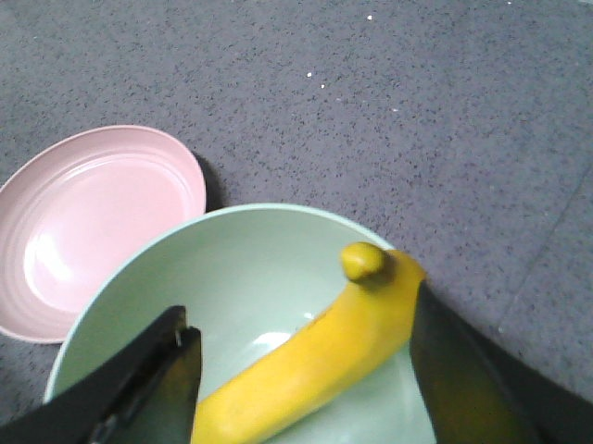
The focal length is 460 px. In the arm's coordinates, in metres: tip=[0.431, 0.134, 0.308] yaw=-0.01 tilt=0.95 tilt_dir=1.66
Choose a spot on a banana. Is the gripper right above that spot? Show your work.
Banana: at (324, 356)
Spot straight below the gripper: (350, 436)
Error right in the picture ~ -0.006 m
Error up in the picture ~ 0.027 m
Picture right, in the arm's axes = (cos(yaw), sin(yaw)) = (cos(-0.01), sin(-0.01)) = (1.000, -0.010)
Picture up, in the arm's axes = (-sin(yaw), cos(yaw)) = (0.010, 1.000)
Move = error right * picture right + error up * picture up = -0.006 * (1.000, -0.010) + 0.027 * (0.010, 1.000) = (-0.006, 0.027) m
Target = tip + move = (0.431, 0.134) + (-0.006, 0.027) = (0.425, 0.161) m
Length of the move = sqrt((-0.006)**2 + 0.027**2) = 0.028 m
Lined up (within 0.02 m)? 0.028 >= 0.02, so no
